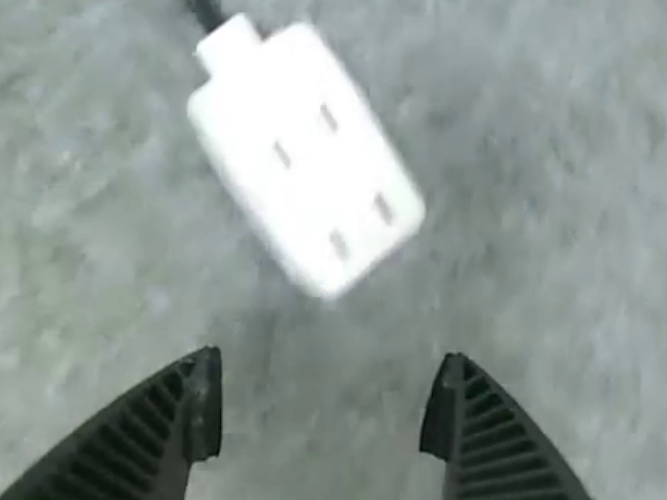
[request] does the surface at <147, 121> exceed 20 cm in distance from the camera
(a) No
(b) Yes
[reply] (a) No
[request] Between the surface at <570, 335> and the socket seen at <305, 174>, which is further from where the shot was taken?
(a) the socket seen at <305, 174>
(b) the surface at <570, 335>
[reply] (b) the surface at <570, 335>
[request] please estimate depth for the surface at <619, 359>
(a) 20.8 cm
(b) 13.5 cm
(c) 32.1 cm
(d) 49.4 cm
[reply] (a) 20.8 cm
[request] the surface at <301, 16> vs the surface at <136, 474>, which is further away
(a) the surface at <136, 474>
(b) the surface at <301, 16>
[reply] (b) the surface at <301, 16>
